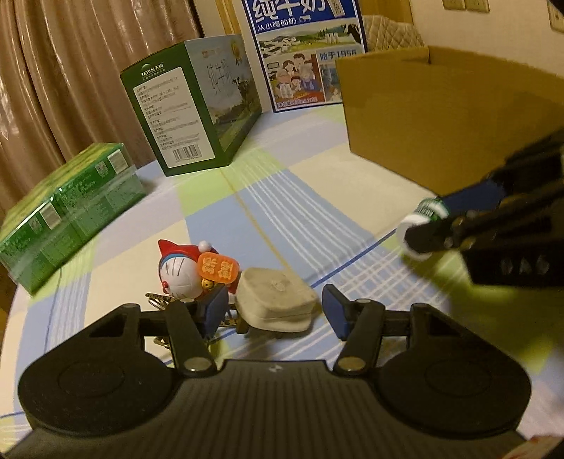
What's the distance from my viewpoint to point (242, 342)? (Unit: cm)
17.1 centimetres
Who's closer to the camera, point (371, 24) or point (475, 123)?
point (475, 123)
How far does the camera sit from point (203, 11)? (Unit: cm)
86.8 centimetres
